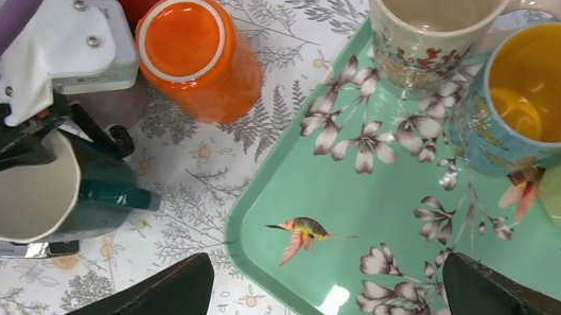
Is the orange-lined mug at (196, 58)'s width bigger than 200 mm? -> No
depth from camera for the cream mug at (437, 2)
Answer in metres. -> 0.344 m
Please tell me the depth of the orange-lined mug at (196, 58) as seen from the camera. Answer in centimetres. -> 32.1 cm
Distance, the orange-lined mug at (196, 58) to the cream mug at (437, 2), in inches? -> 8.0 in
